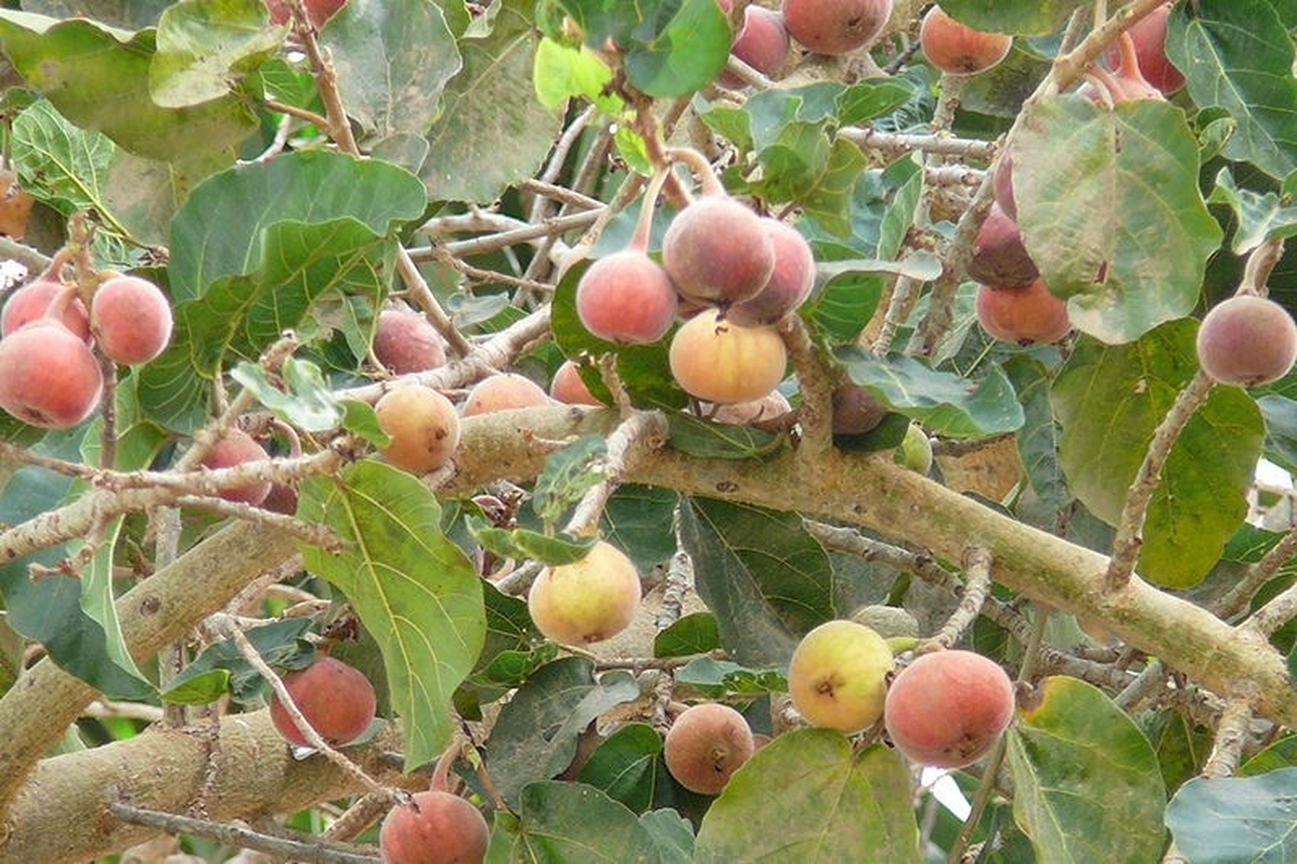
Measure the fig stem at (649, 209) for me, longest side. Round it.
2 centimetres
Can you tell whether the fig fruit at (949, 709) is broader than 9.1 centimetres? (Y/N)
N
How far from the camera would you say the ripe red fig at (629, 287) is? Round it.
51 centimetres
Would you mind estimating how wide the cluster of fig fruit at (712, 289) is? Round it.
5 centimetres
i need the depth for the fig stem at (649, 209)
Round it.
52 centimetres
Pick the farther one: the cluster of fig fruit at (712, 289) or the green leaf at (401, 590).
The green leaf
